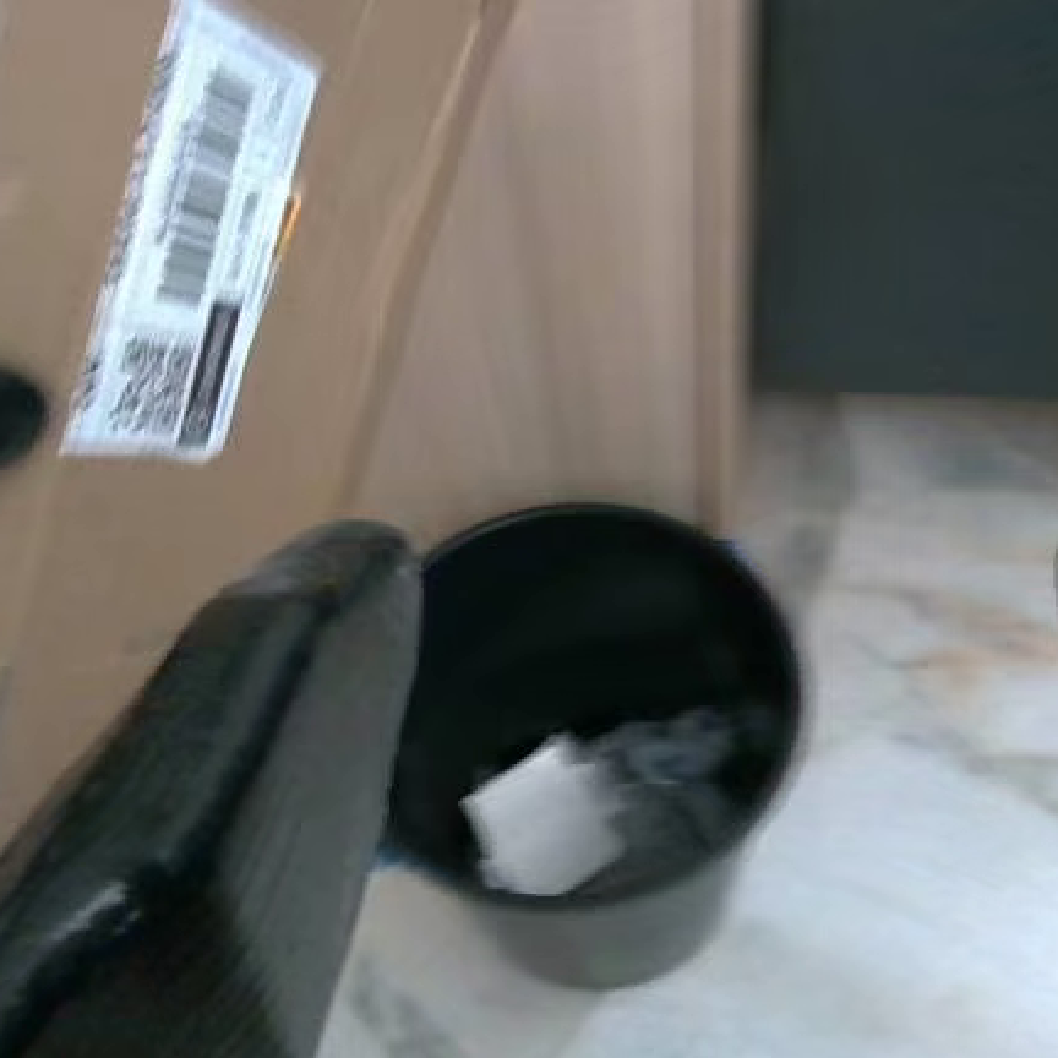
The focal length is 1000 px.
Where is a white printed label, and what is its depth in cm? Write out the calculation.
Pixel: (209, 184)
Edge pixels: (119, 222), (271, 260)
Apparent size = sqrt((271 - 119)^2 + (260 - 222)^2) = 157 px
True size: about 3.3 cm
Depth = focal length * true size / apparent size = 1000 * 3.3 / 157 = 21.0 cm
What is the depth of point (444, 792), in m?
0.745
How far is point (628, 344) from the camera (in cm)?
60.8
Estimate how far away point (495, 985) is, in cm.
75.4
